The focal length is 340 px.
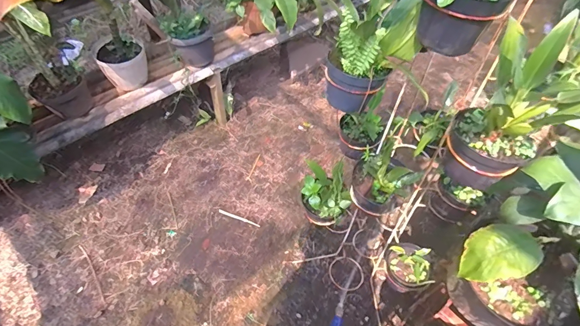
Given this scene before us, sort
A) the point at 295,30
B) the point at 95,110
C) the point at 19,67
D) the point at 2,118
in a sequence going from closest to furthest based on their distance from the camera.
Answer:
1. the point at 2,118
2. the point at 95,110
3. the point at 295,30
4. the point at 19,67

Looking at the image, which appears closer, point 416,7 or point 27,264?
point 416,7

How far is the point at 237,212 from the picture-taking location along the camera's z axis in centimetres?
172.5

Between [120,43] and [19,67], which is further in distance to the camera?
[19,67]

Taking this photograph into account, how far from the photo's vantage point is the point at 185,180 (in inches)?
72.51

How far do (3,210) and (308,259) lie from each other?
5.017 feet

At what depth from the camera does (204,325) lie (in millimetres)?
1375

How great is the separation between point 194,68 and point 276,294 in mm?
1154

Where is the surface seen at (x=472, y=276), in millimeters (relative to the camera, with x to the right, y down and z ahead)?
(336, 208, 622)

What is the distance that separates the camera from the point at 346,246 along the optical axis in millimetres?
1538

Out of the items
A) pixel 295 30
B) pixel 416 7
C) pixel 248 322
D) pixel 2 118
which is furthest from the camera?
pixel 295 30

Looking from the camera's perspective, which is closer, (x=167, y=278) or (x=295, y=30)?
(x=167, y=278)

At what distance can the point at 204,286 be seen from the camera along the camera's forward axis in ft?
4.834

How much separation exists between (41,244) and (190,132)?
3.022 feet

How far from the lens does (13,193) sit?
5.078ft

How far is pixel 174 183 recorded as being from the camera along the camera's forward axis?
71.79 inches

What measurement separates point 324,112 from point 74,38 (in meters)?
1.850

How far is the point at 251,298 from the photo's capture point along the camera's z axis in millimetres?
1446

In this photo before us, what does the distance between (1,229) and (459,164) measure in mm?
1958

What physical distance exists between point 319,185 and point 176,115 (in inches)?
52.68

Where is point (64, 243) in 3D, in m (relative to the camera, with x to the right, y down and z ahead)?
(-1.059, 0.378, 1.586)

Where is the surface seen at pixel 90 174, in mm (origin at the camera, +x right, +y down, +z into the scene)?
(-1071, 59, 1818)

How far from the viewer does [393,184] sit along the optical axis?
0.884 meters
